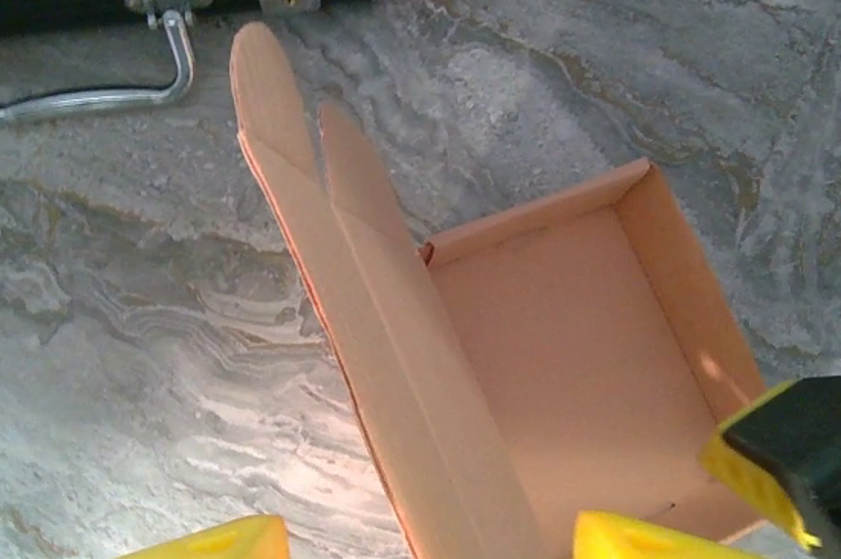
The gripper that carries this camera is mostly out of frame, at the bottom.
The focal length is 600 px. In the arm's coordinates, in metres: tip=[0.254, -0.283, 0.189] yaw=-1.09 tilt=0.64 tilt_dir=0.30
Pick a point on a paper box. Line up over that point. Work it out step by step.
Paper box: at (545, 359)
Spot straight below the gripper: (374, 474)
Gap right in the picture ≈ 0.077 m
Gap up in the picture ≈ 0.051 m
Picture right, in the arm's axes = (cos(yaw), sin(yaw)) = (cos(-1.09), sin(-1.09)) = (0.462, -0.887)
Picture up, in the arm's axes = (-sin(yaw), cos(yaw)) = (0.887, 0.462)
Move = gap right × picture right + gap up × picture up = 0.077 × (0.462, -0.887) + 0.051 × (0.887, 0.462) = (0.081, -0.045) m
Goal = tip + move = (0.254, -0.283) + (0.081, -0.045) = (0.335, -0.328) m
Distance to move = √(0.081² + (-0.045)²) = 0.093 m
Lined up already (within 0.02 m)? 0.093 ≥ 0.02, so no
